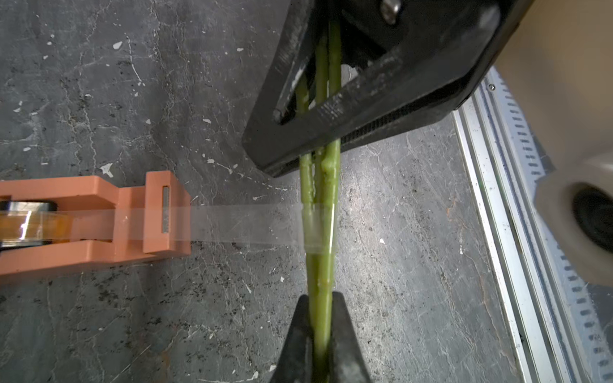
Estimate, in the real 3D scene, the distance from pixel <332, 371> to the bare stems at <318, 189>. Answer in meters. Approximately 0.049 meters.
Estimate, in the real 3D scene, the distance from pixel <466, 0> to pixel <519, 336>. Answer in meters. Approximately 0.306 meters.
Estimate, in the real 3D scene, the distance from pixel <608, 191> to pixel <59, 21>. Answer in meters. Approximately 0.361 meters.
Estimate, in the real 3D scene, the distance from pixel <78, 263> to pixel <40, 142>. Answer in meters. Approximately 0.123 meters.
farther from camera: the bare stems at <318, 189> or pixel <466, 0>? It would be the bare stems at <318, 189>.
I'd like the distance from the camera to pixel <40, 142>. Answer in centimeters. I'd say 19.0 centimeters.
